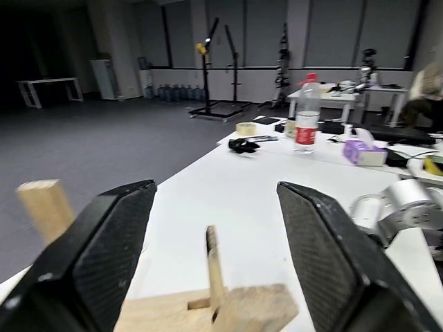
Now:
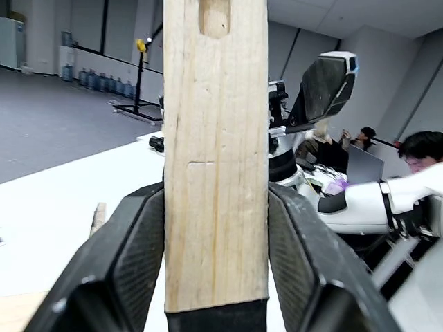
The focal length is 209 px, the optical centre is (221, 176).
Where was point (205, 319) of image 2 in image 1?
moved
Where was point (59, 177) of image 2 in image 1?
[168, 193]
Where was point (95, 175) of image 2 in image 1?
[193, 186]
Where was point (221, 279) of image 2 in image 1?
out of view
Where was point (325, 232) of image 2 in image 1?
on the gripper
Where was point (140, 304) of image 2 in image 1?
on the gripper
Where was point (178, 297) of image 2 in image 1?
out of view
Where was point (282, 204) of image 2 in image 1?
on the gripper
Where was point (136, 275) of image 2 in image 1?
on the gripper
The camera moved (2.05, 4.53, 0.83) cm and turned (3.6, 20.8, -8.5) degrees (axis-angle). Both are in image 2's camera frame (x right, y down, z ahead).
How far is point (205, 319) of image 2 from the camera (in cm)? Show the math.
In image 1: it moved, so can't triangulate
Depth ≈ 8.0 cm
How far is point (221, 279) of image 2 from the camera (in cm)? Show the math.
In image 1: out of view, so can't triangulate
Depth ≈ 8.3 cm
